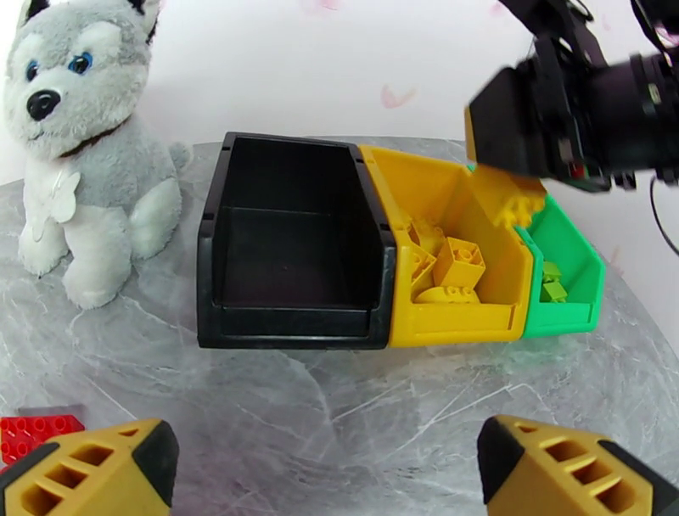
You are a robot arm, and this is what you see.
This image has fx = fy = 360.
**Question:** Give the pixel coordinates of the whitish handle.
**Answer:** not found

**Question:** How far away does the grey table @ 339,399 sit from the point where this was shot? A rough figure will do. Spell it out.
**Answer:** nine inches

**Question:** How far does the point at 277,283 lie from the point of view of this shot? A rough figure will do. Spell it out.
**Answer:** eleven inches

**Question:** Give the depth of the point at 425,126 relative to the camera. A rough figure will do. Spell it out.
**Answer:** twenty-two inches

